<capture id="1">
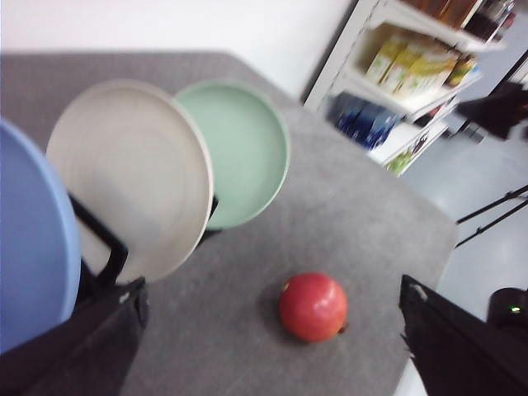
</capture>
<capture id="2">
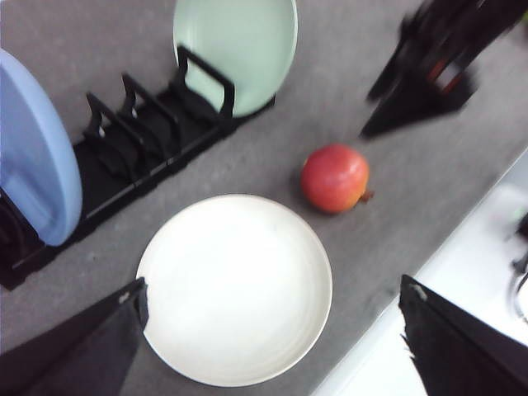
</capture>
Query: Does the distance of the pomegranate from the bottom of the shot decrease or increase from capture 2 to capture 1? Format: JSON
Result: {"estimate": "decrease"}
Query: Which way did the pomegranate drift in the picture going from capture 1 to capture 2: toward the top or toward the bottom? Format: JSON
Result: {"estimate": "toward the top"}
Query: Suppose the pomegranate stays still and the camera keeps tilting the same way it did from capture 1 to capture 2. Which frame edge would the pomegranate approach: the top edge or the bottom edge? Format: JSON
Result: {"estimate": "the top edge"}
